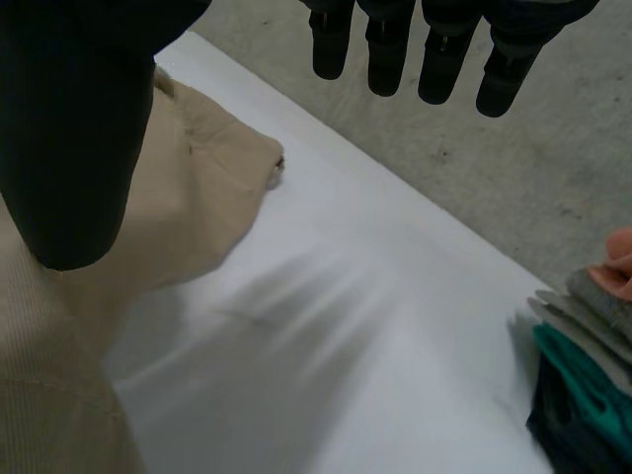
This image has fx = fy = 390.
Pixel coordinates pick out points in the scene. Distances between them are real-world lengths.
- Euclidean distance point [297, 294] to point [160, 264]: 0.101 m.
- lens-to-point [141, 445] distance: 0.165 m.
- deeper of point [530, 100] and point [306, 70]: Point [306, 70].
